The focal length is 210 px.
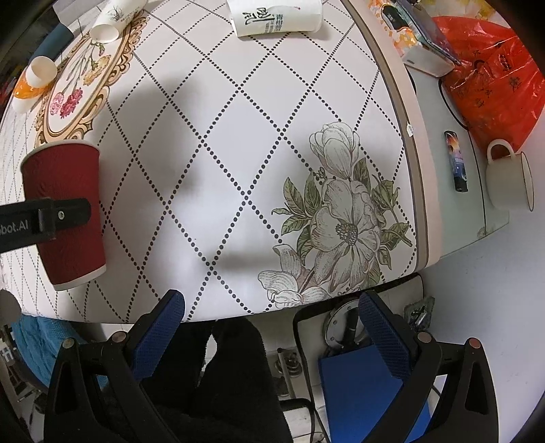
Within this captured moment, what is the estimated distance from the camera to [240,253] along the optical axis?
1.125 feet

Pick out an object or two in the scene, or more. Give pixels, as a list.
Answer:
- white paper cup (276,17)
- red plastic bag (491,61)
- white mug (507,180)

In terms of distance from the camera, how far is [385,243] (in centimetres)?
37.1

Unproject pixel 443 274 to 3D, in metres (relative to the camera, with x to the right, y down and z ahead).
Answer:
(1.057, 0.259, 0.939)

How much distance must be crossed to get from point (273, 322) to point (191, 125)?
162.9cm

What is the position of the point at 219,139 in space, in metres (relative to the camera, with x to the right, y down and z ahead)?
(-0.091, -0.162, 0.332)

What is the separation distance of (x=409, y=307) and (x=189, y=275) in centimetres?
128.9

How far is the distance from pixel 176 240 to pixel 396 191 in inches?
17.18

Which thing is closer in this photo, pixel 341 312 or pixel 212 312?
pixel 212 312

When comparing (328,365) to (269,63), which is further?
(328,365)

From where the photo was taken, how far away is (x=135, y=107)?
1.006ft

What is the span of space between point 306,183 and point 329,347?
1.052 m

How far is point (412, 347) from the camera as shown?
2.40 inches

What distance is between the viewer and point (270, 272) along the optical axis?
34.9cm

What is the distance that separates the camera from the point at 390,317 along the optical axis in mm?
82

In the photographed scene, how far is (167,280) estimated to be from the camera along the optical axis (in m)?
0.332

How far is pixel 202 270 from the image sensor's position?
0.337 meters
